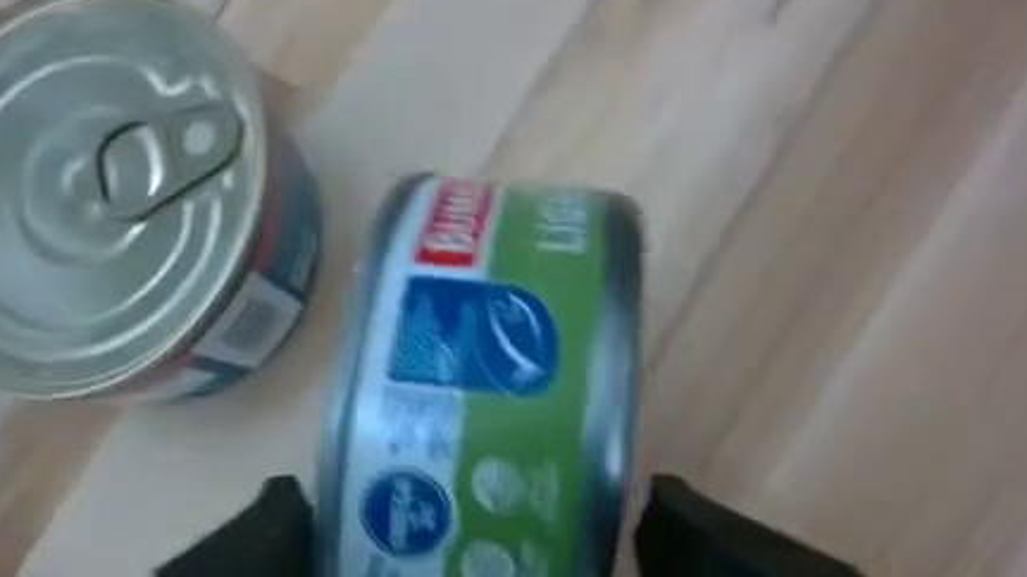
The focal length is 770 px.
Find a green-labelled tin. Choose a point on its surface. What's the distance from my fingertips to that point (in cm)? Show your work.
Where the fingertips would meet: pixel (473, 519), depth ≈ 11.0 cm
Green-labelled tin: pixel (470, 463), depth ≈ 8.7 cm
Forward = object depth - fingertip depth = 8.7 - 11.0 = -2.3 cm
Right of the fingertips ≈ -0.2 cm
Down from the fingertips ≈ -1.0 cm
Total distance = sqrt(forward^2 + right^2 + down^2) = sqrt((-2.3)^2 + (-0.2)^2 + (-1.0)^2) = 2.5 cm
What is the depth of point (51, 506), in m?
0.193
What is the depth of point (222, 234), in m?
0.148
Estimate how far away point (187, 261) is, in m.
0.149
